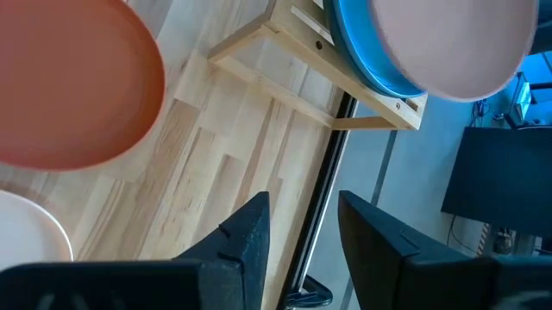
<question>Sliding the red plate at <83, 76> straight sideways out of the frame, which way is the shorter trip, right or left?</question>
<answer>left</answer>
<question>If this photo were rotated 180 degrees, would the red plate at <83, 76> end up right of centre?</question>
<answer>yes</answer>
